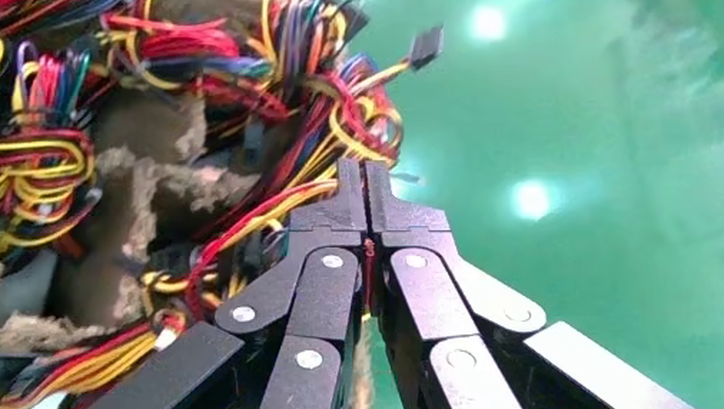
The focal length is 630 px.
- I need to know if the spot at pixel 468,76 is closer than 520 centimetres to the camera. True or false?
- true
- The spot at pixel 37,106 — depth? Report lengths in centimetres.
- ~22.2 centimetres
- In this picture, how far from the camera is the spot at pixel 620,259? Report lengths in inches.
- ~108.6 inches
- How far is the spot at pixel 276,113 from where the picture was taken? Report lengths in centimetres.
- ~30.9 centimetres
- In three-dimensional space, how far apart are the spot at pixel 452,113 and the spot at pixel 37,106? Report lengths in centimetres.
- ~213.0 centimetres
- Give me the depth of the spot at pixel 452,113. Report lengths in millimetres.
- ~2284 millimetres
